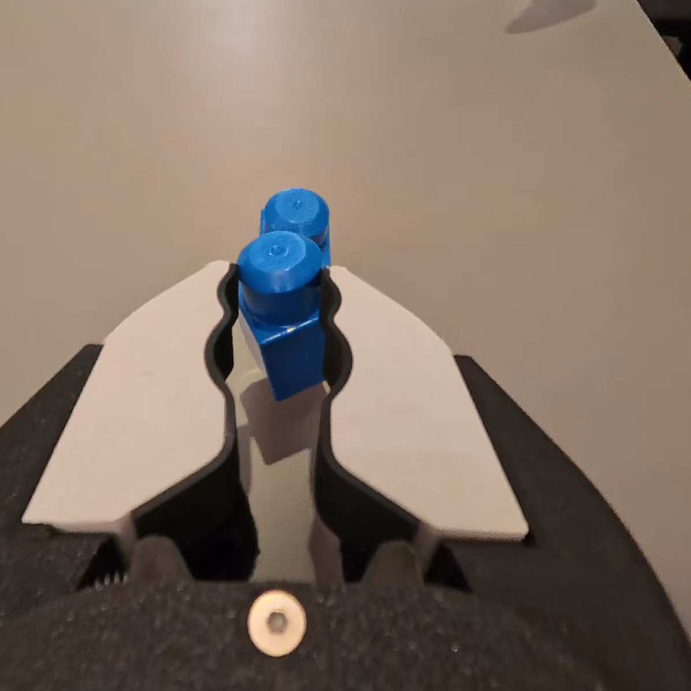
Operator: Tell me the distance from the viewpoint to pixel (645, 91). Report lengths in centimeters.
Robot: 34.4 centimetres
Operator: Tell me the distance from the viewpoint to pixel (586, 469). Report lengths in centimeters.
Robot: 22.0 centimetres
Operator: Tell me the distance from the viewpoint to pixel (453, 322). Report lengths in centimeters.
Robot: 24.0 centimetres
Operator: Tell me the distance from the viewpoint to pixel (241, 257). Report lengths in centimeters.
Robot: 13.8 centimetres
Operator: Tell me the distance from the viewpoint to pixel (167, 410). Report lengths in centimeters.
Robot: 7.7 centimetres
